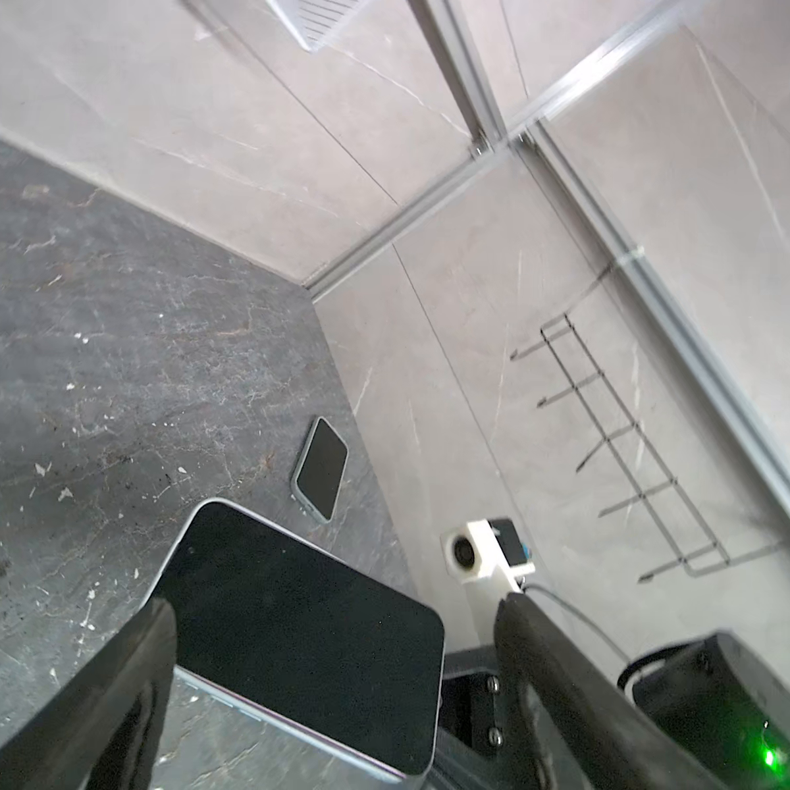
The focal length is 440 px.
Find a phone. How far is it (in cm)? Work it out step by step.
Pixel: (301, 640)
Edge pixels: (163, 567), (436, 714)
Span in the image = sqrt((436 - 163)^2 + (714 - 567)^2) = 310 px
True span: about 14.6 cm
Distance from the camera = focal length * true span / span in the image = 440 * 14.6 / 310 = 20.7 cm
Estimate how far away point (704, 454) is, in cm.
56.6
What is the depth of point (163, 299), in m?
0.527
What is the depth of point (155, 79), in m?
0.483
